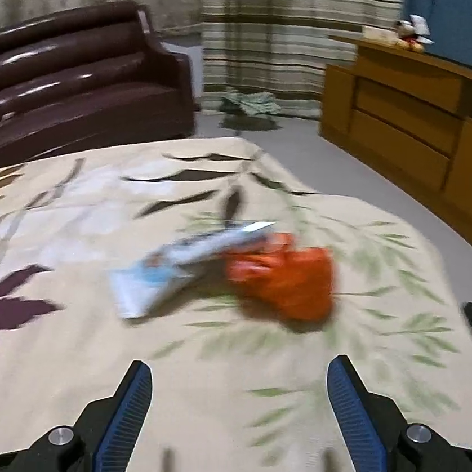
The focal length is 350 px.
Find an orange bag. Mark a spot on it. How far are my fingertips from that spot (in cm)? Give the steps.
Where the fingertips would meet: at (238, 371), depth: about 13.1 cm
Orange bag: at (294, 281), depth: about 18.0 cm
Forward = object depth - fingertip depth = 18.0 - 13.1 = 4.9 cm
Right of the fingertips: about 2.9 cm
Down from the fingertips: about -3.4 cm
Total distance = sqrt(forward^2 + right^2 + down^2) = sqrt(4.9^2 + 2.9^2 + (-3.4)^2) = 6.6 cm
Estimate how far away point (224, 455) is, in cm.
13.7
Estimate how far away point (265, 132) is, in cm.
208.8
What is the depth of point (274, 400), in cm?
15.7
